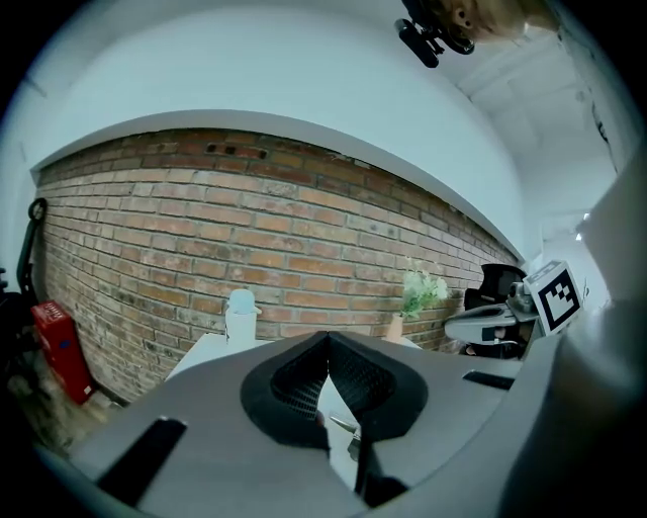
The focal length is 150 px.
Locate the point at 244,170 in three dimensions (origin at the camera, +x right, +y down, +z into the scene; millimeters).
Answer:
(-265, -288, 429)

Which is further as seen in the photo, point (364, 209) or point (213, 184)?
point (364, 209)

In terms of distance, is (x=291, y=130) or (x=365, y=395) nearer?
(x=365, y=395)

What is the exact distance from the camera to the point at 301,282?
491 millimetres

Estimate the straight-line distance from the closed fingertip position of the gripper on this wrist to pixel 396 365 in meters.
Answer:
0.062

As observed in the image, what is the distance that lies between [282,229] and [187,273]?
345mm

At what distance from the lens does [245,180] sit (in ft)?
1.417

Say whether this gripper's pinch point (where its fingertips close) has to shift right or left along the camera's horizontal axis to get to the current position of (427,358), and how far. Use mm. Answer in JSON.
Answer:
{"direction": "right", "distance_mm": 39}

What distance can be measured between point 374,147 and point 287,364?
55.5cm

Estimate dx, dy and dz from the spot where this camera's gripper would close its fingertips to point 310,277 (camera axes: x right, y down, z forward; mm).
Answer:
(-54, 13, 389)

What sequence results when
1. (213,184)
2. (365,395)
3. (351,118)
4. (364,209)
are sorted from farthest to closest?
(364,209)
(213,184)
(351,118)
(365,395)

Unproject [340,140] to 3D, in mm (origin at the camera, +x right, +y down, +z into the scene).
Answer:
(47, -365, 404)

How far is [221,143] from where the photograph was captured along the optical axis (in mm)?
399

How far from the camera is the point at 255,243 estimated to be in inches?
17.68

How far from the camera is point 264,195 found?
45.2cm

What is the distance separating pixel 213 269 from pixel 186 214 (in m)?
0.204

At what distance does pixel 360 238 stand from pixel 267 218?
327 mm

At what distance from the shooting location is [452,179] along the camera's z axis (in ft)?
1.666

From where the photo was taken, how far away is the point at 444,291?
40.0 centimetres

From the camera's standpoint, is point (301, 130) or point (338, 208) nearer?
point (301, 130)

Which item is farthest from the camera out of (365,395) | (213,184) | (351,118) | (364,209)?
(364,209)

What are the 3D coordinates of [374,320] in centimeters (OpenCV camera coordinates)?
(19.9, 25.1, 57.1)

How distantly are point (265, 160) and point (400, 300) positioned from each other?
2.474 ft

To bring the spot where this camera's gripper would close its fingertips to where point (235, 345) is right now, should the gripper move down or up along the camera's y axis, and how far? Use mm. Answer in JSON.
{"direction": "down", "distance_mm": 179}

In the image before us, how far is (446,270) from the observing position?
689 mm

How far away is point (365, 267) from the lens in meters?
0.552

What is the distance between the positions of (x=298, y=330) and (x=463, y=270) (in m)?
0.984
